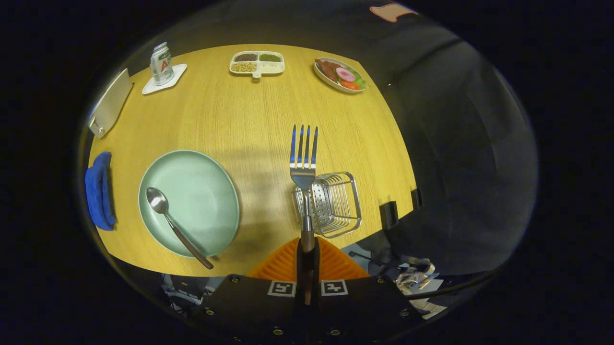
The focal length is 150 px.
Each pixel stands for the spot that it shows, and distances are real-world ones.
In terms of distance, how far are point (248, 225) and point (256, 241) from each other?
0.037m

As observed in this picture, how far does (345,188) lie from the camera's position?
13.40 inches

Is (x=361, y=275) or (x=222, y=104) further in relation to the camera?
(x=222, y=104)

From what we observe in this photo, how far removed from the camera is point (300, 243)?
0.125 meters

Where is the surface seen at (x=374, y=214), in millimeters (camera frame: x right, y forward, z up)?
(169, 374, -120)

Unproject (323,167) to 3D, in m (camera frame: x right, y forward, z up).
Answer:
(0.026, 0.342, 0.018)

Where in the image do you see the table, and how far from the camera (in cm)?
(250, 114), 30.0 cm

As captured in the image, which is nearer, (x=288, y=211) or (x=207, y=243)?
(x=207, y=243)

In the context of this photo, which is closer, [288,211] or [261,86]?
[288,211]

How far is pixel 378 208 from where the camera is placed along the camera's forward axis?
38.6 centimetres

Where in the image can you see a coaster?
(175, 77)

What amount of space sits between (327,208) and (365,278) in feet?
0.806

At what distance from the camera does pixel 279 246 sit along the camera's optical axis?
0.856 ft

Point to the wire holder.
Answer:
(331,203)

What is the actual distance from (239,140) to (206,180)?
112mm

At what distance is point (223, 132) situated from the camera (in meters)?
0.267

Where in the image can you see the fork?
(303, 163)

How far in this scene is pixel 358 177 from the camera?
379 millimetres

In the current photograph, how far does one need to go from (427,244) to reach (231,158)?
1.196 metres

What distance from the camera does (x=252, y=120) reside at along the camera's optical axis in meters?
0.299

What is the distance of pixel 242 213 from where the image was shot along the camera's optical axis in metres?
0.249
